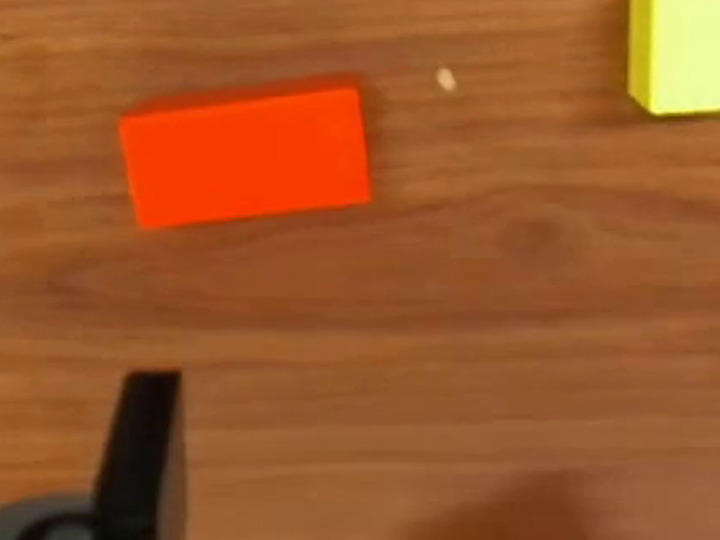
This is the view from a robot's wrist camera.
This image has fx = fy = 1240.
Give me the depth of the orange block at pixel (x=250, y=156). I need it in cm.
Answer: Maybe 30.0 centimetres.
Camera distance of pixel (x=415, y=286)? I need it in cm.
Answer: The camera is 35.3 centimetres from pixel (x=415, y=286).
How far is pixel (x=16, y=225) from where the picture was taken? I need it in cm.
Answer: Approximately 35.4 centimetres.
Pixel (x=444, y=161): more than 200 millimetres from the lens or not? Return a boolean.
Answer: true
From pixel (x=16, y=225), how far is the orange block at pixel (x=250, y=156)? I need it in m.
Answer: It comes to 0.091 metres.
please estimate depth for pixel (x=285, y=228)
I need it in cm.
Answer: Pixel (x=285, y=228) sits about 34.9 centimetres away.
